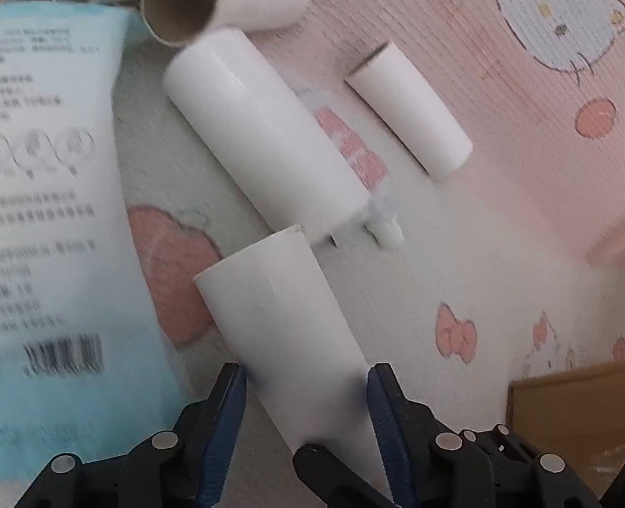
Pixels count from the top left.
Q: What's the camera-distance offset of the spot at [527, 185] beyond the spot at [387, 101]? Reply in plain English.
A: Depth difference is 5.8 inches.
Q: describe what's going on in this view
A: A black two-fingered gripper is positioned around a white cylinder on a pink and white cartoon-print surface. More white cylinders lie further up, at least some of them hollow tubes. A pale blue printed package is on the left and part of a brown cardboard box shows at the lower right.
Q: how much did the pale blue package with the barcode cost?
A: can't tell from a photo
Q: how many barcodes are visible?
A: one
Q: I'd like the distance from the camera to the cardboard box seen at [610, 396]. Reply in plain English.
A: 7.0 inches, roughly.
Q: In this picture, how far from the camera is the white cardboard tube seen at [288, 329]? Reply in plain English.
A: 4.3 inches or so.
